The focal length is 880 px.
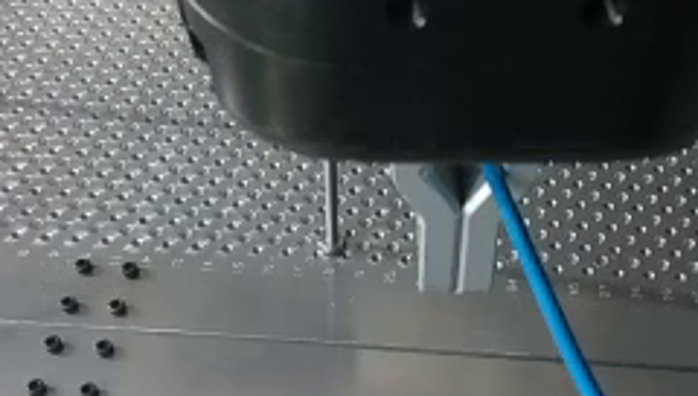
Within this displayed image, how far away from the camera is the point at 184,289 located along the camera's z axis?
57.1cm

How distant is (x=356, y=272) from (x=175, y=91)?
0.23 meters

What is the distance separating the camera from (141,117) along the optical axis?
0.68 meters

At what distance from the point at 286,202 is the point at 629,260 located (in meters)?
0.24

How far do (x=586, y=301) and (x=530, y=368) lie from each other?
0.07 metres

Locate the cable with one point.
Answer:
(574, 377)

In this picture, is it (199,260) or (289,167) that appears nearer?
(199,260)

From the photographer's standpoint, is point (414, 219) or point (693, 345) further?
point (414, 219)

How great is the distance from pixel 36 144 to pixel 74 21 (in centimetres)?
14.8

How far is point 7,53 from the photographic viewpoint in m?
0.73

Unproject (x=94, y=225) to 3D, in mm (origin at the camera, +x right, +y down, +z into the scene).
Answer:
(-172, 19, 609)

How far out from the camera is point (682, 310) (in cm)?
55.5

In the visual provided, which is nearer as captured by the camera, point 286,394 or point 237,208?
point 286,394

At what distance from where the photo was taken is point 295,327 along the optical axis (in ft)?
1.81

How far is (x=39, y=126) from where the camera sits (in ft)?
2.22

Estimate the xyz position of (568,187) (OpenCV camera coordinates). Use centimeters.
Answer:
(15.8, -0.7, 63.1)

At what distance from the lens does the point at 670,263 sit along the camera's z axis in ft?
1.91

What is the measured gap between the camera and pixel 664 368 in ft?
1.73
